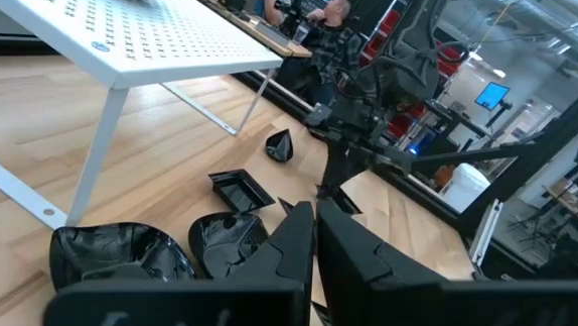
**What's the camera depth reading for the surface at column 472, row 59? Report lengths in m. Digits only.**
3.43

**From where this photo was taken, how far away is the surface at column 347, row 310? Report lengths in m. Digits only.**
0.07

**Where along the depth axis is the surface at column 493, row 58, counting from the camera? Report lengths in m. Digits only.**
3.53

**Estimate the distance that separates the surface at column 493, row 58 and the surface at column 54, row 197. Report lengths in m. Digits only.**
4.23

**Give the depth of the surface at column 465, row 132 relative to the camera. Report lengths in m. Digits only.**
3.34

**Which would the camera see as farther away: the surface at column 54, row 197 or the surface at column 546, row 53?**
surface at column 546, row 53

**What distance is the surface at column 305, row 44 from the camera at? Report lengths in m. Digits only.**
2.45

